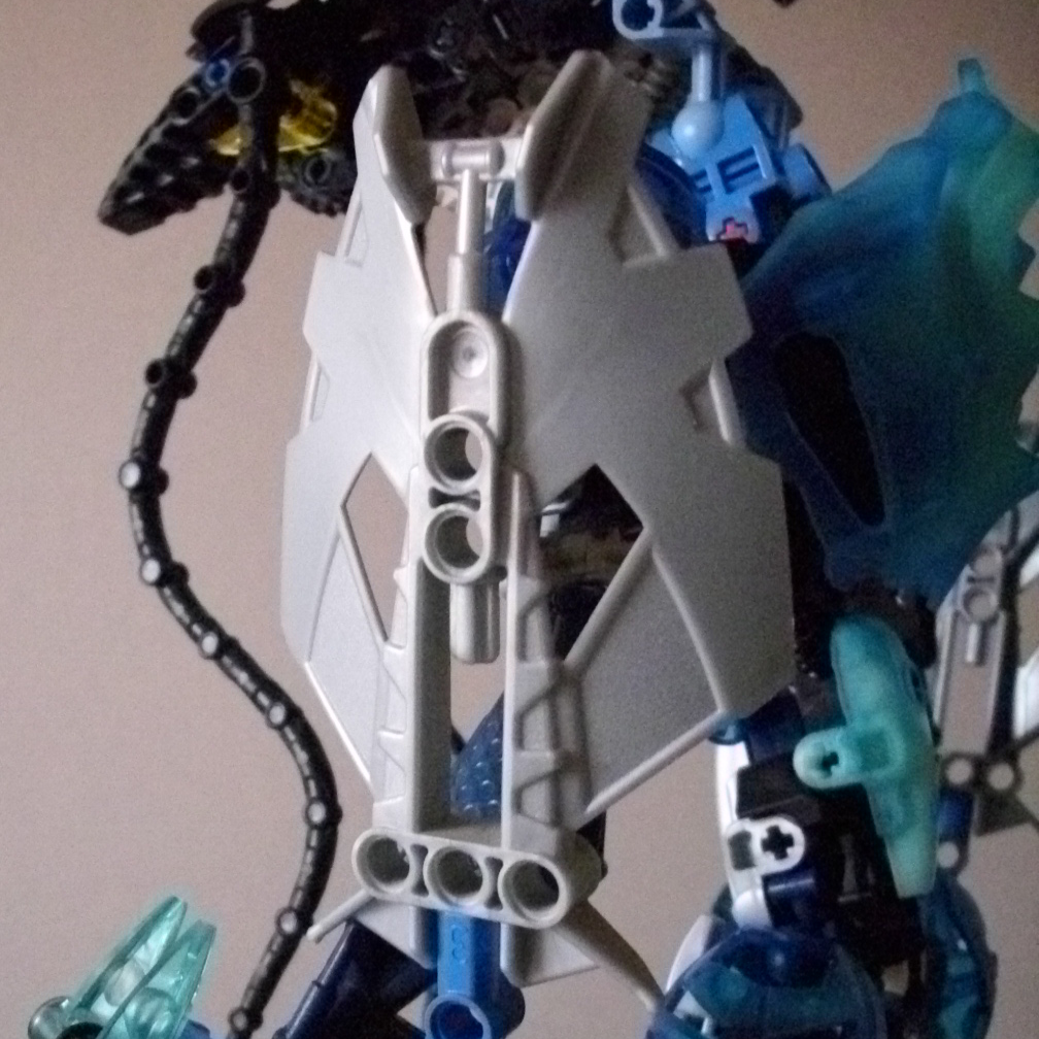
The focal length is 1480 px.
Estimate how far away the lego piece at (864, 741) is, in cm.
17.9
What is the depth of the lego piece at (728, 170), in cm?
22.1
